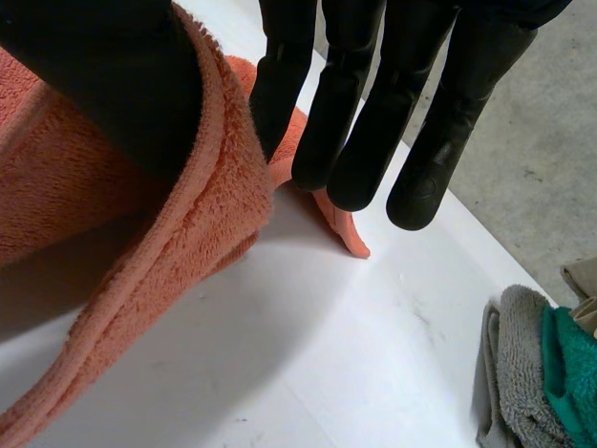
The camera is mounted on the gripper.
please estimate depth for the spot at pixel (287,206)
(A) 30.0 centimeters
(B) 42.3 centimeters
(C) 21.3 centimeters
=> A
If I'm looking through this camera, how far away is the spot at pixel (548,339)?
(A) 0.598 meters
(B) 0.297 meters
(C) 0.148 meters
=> B
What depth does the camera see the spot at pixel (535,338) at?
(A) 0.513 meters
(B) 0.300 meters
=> B
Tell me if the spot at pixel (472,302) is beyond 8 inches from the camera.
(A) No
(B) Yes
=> B
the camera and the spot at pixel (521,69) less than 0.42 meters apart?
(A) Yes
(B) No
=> B
